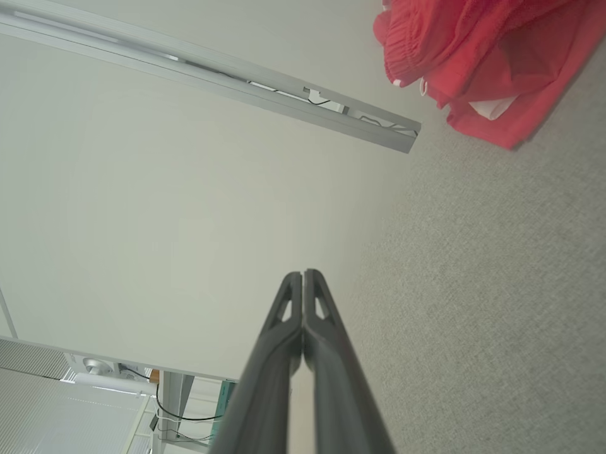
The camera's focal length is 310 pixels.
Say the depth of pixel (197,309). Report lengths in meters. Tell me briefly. Somewhere near 0.938 meters.
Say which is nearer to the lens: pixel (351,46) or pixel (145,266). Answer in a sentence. Pixel (351,46) sits closer.
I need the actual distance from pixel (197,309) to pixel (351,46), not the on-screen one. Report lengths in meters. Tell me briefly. Roughly 0.797 meters in a straight line.
